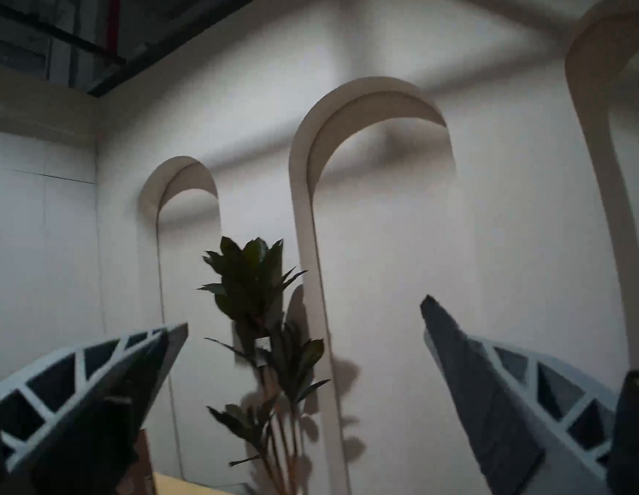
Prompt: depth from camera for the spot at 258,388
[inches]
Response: 73.3 inches

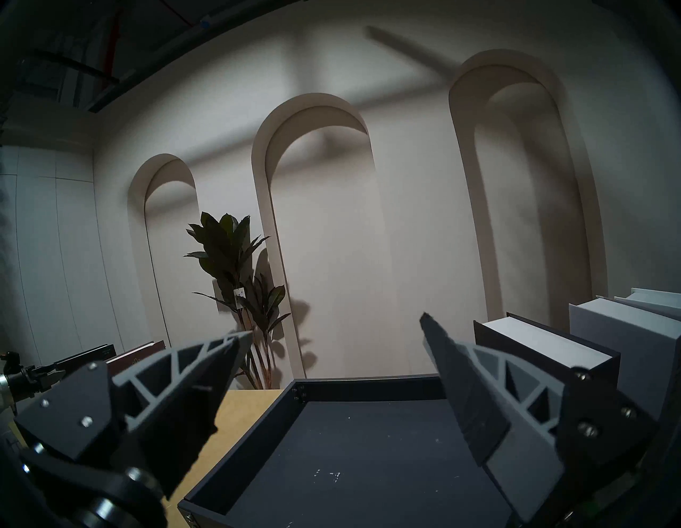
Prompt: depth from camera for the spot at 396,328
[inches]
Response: 68.9 inches

